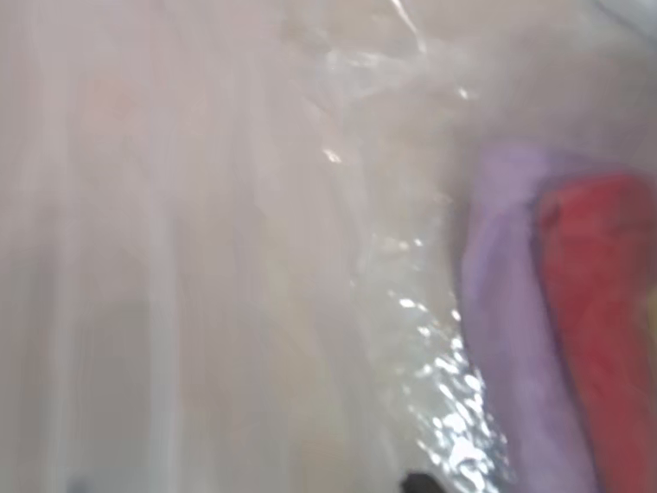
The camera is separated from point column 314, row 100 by 0.228 m.
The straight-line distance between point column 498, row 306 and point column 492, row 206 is 0.039 m.
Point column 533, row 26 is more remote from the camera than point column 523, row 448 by 0.077 m.
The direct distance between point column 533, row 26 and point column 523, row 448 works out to 0.186 m.
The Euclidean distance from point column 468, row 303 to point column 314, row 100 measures 0.092 m.
